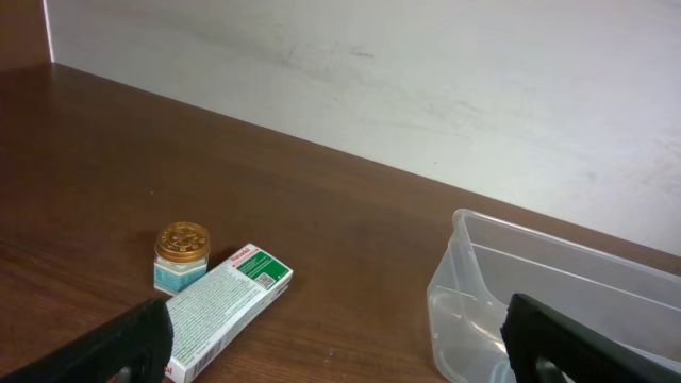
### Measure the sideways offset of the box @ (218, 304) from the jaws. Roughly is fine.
left: 9 cm

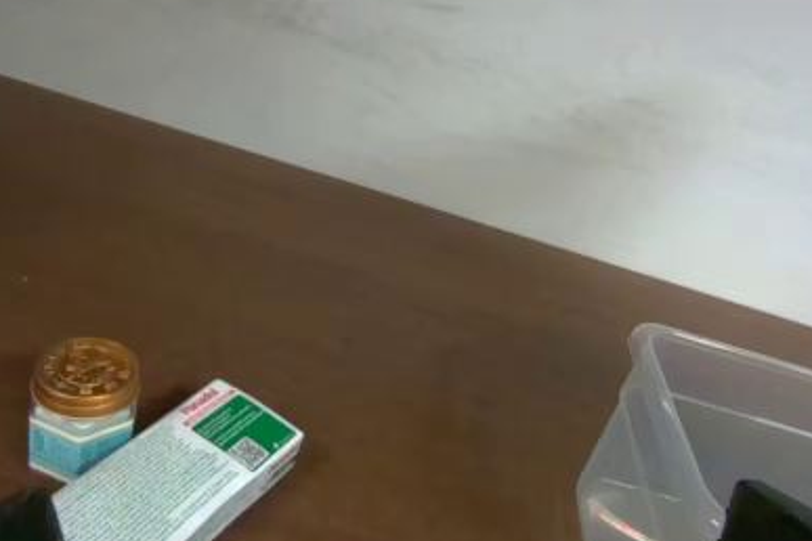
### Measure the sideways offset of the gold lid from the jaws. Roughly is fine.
left: 12 cm

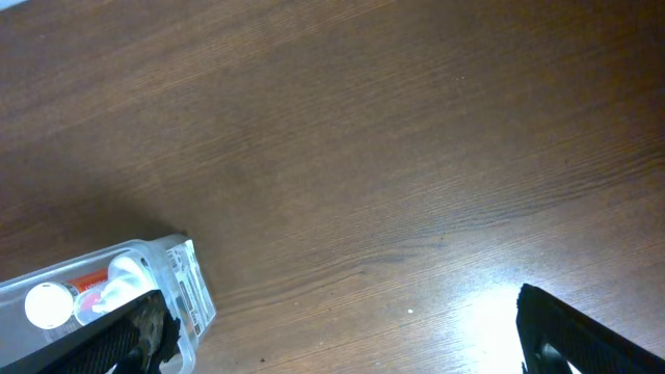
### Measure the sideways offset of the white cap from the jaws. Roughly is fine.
left: 21 cm

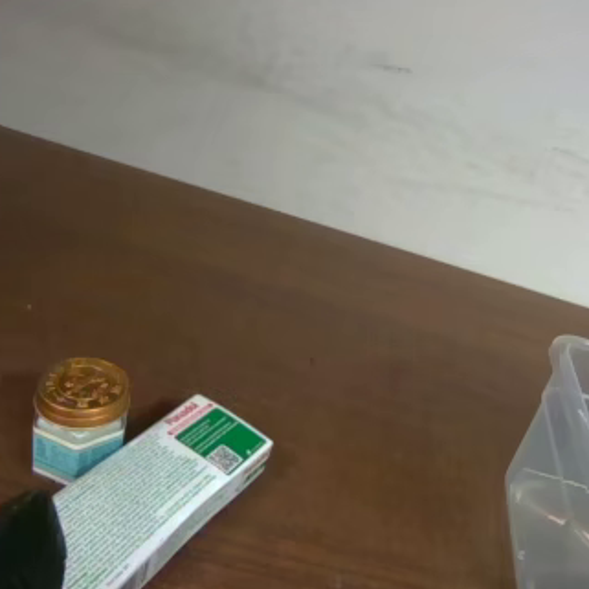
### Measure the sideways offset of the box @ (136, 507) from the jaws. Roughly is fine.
left: 9 cm

